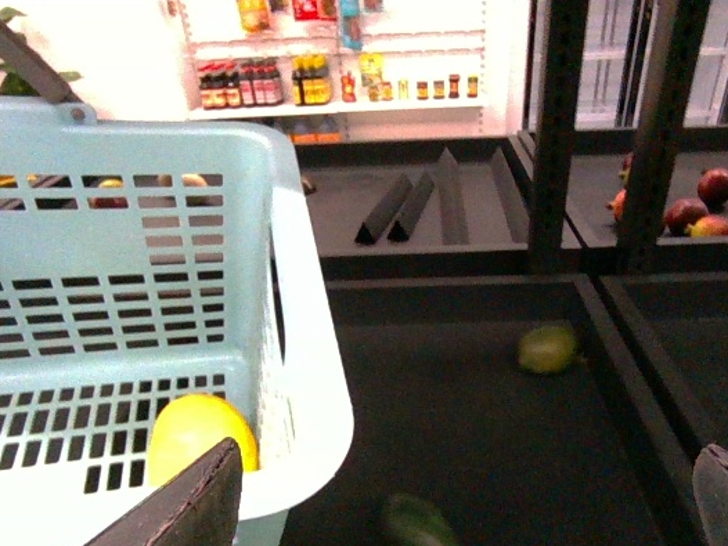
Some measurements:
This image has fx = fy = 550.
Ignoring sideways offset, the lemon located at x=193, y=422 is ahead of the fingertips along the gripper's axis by 18.1 cm.
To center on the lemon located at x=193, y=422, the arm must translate left.
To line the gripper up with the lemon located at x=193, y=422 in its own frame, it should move 14.4 cm to the left and 13.6 cm down.
